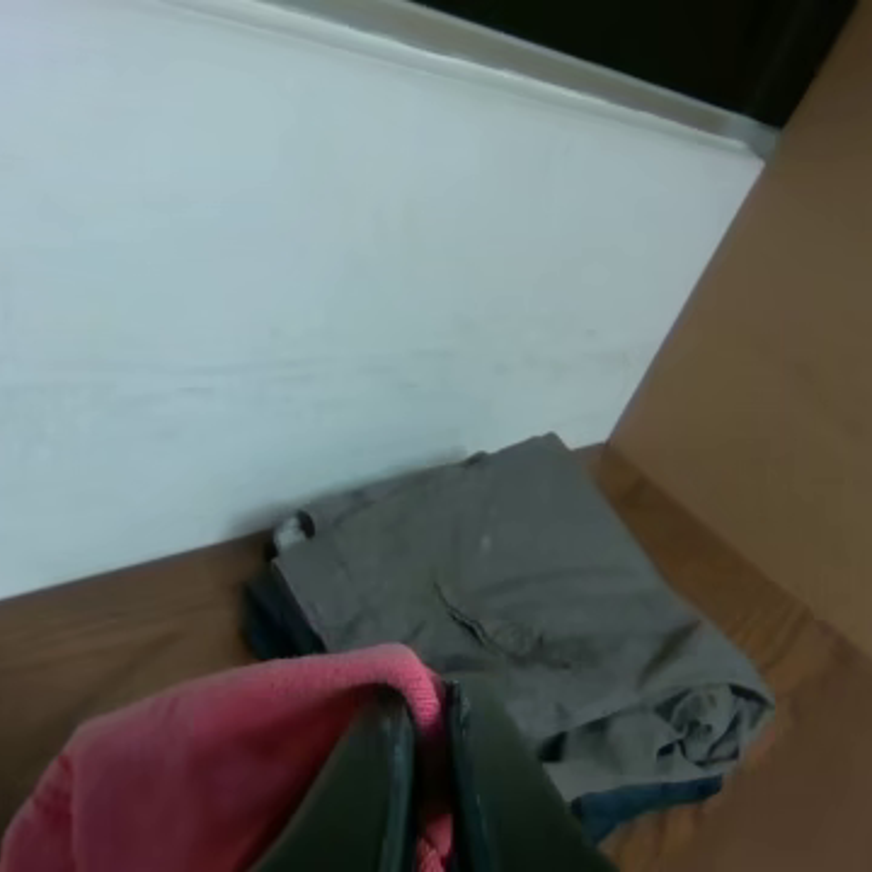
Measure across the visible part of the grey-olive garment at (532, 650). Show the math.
Physical size ~ 24.7 cm
Edges: (390, 480), (645, 784)
Size in pixels = sqrt((645 - 390)**2 + (784 - 480)**2) = 397 px
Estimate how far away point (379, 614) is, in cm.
49.5
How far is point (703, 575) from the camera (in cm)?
78.6
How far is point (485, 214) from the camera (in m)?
0.55
